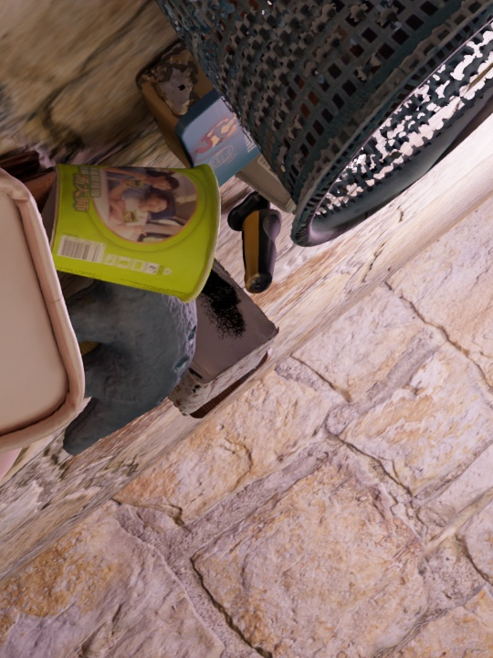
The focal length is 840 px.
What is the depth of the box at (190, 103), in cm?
69.7
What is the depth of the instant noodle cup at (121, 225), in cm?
65.6
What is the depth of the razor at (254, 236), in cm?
100.0
